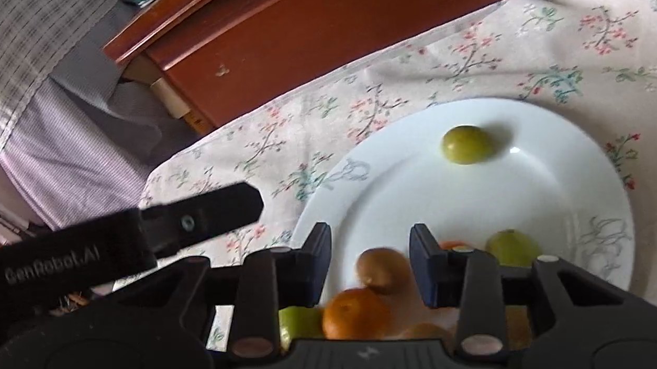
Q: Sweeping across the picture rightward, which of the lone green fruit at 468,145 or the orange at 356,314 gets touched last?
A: The lone green fruit
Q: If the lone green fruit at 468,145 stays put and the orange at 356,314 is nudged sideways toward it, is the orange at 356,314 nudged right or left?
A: Right
